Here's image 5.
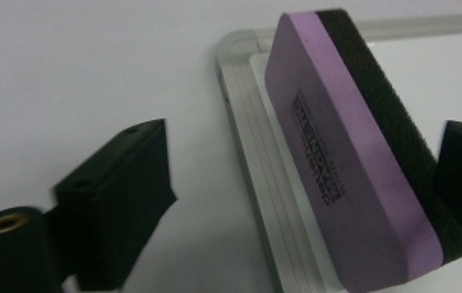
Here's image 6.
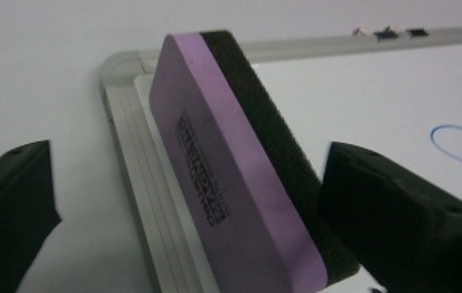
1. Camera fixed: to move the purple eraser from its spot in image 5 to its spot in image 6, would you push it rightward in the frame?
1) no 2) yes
1) no
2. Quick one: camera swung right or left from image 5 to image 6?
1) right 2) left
1) right
